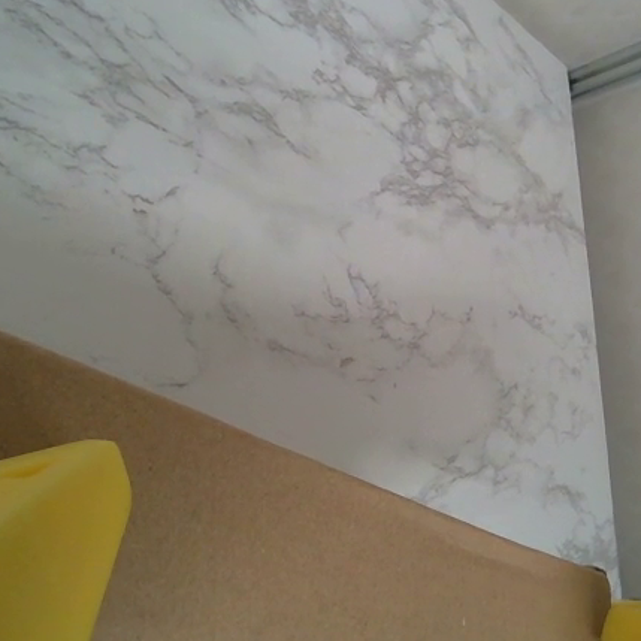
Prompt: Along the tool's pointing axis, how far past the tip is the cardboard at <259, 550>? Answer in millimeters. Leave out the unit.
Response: 14

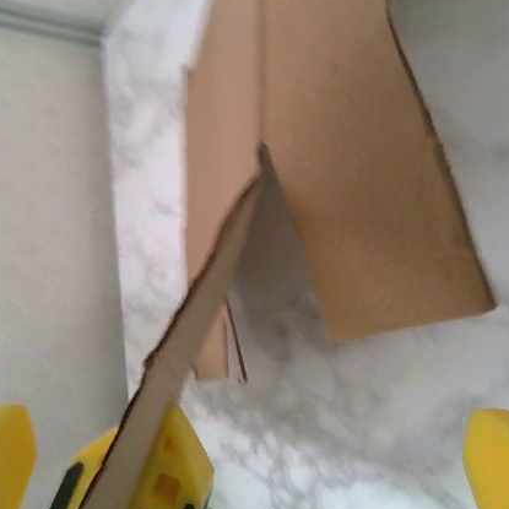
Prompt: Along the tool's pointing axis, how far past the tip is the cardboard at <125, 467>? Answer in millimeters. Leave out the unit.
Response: 51

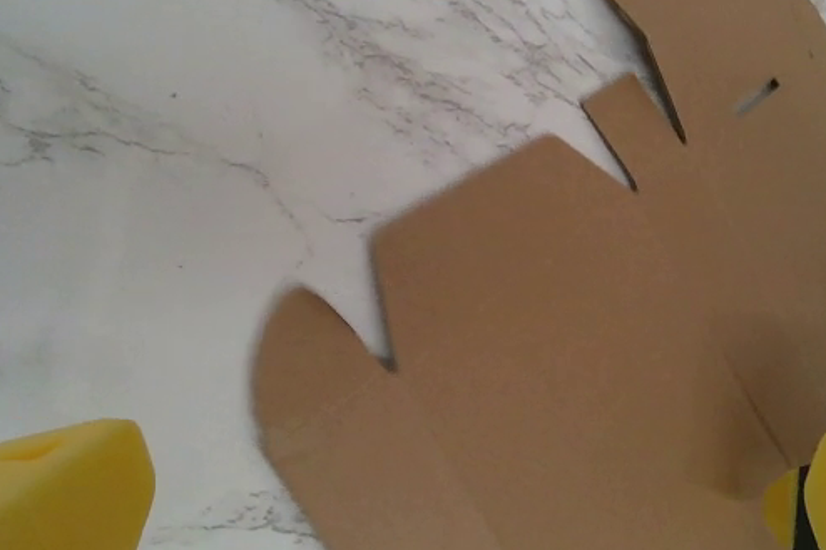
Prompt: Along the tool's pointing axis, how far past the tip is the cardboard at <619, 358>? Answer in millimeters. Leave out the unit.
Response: 173

